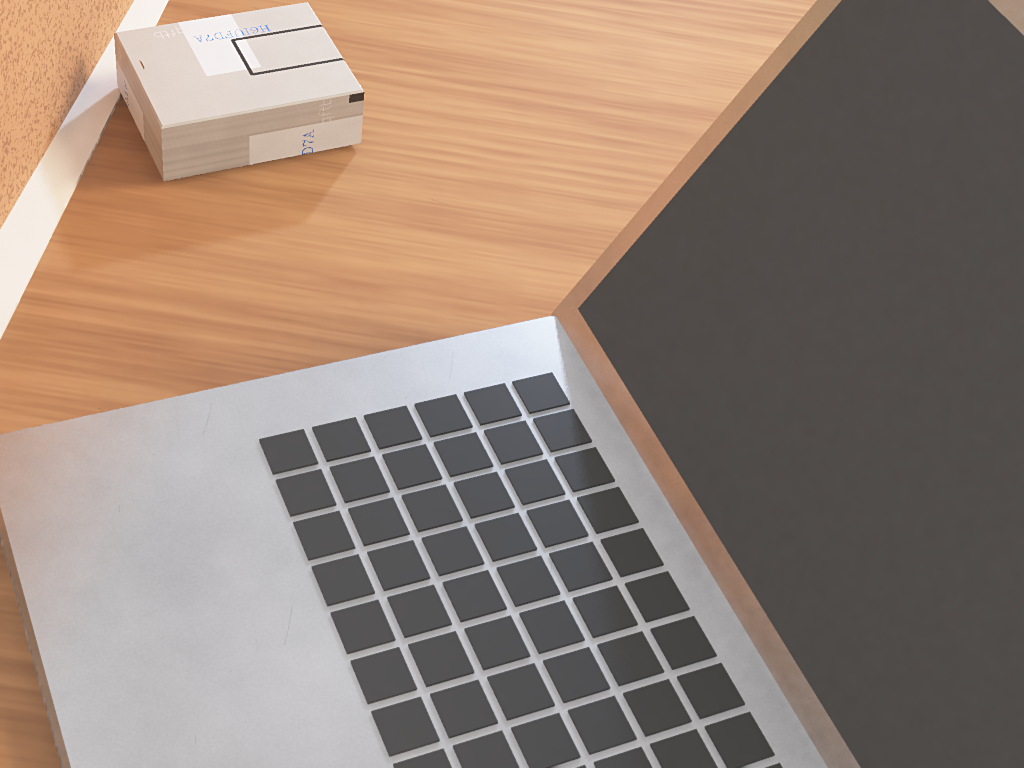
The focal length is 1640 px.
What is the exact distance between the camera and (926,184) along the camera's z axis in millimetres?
516

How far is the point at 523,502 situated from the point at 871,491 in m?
0.118

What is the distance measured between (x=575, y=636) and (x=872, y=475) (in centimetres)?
10.6

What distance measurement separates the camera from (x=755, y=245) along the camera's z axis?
56.0 cm

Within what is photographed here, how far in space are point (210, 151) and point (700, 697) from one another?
0.304 metres

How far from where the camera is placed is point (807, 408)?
53.2 cm

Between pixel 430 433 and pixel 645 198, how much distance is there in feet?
0.584

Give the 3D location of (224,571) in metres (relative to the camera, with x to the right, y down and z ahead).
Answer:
(-0.092, 0.060, 0.525)

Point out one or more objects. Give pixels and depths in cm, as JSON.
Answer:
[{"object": "box", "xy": [237, 90], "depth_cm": 66.7}]

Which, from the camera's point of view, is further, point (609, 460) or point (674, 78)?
point (674, 78)

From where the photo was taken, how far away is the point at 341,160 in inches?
27.22

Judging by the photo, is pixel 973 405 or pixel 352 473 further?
pixel 352 473

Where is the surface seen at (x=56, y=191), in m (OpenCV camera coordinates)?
(-0.181, -0.077, 0.655)

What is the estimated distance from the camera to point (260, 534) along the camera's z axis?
21.12 inches

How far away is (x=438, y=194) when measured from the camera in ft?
2.243

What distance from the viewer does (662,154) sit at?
72.0 centimetres

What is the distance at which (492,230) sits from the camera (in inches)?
26.45

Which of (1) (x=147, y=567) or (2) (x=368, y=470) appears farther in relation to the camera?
(2) (x=368, y=470)
